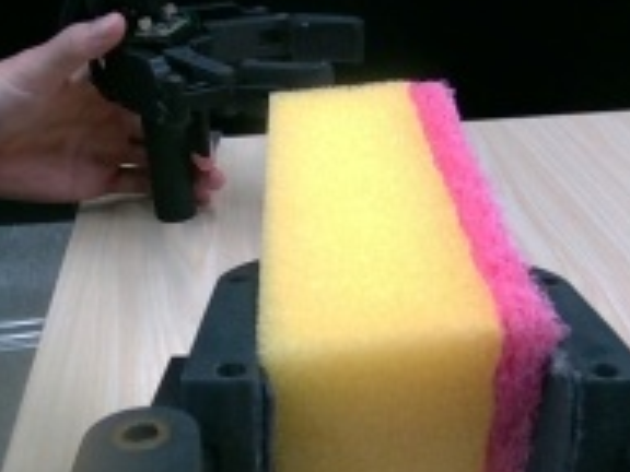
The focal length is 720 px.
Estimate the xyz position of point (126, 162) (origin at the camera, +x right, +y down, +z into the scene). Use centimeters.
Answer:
(-11.1, -4.3, 42.3)

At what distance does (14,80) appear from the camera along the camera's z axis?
0.347 m

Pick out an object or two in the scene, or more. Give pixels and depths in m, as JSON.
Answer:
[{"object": "sponge", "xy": [375, 358], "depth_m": 0.062}]

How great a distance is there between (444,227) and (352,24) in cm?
32.5

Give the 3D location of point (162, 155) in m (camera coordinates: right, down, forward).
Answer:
(-0.082, -0.043, 0.389)

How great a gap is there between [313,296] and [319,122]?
0.122ft

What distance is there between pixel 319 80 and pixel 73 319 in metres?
0.158

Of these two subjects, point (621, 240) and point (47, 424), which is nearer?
point (47, 424)

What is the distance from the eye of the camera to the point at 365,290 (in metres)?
0.066

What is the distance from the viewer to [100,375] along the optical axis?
0.986 feet

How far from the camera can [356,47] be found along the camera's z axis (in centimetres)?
38.5

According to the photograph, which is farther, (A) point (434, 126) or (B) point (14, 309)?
(B) point (14, 309)

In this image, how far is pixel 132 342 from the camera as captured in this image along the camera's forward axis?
31.8 centimetres

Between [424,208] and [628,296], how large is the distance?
29.7cm

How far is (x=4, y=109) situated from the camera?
1.159ft

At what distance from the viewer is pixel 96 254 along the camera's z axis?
384 mm

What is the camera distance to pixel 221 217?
41.3 centimetres
